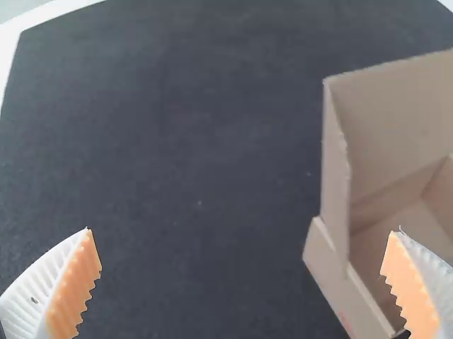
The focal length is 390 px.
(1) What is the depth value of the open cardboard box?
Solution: 30.8 centimeters.
